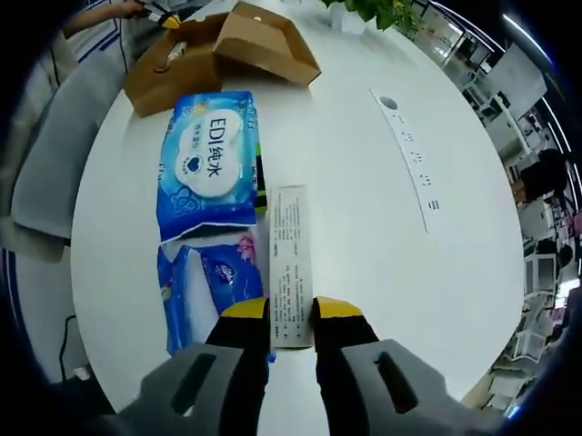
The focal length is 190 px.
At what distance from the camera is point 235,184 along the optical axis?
171 mm

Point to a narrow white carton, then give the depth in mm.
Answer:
[289,263], 126 mm

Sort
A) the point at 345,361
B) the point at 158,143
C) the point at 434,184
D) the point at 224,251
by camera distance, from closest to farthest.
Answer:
the point at 345,361 < the point at 224,251 < the point at 158,143 < the point at 434,184

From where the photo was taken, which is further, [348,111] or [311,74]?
[348,111]

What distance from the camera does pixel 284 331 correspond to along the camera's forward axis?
0.097 meters

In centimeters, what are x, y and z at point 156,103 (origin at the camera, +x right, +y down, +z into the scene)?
(-21.6, -17.9, 21.0)

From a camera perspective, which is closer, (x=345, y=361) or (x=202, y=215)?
(x=345, y=361)

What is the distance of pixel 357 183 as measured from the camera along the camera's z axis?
0.748 ft

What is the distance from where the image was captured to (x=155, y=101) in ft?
0.675

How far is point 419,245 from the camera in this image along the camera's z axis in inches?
8.44

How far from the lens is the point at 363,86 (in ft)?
0.978

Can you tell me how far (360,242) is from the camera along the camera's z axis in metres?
0.207

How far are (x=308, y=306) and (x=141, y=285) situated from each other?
19.7cm

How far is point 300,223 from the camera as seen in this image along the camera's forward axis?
0.457 ft

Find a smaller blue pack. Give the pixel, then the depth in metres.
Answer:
(205, 281), 0.124 metres

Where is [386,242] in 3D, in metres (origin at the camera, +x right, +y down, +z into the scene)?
(0.115, 0.034, 0.210)

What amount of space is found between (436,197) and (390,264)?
0.481 feet

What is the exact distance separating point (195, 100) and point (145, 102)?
0.119m

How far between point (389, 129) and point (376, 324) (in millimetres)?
293
